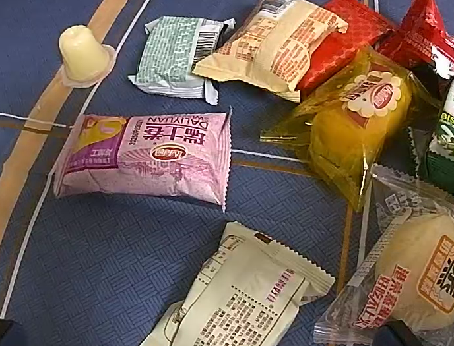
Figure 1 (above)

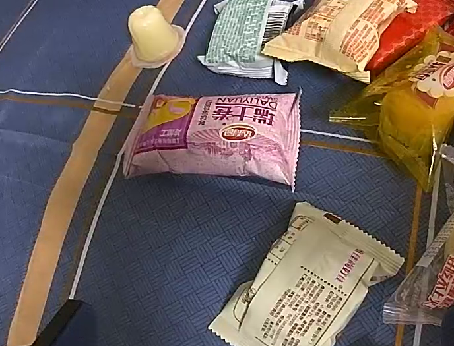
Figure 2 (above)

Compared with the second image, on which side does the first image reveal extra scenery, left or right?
Right
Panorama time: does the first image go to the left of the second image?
No
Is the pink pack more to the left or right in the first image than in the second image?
Left
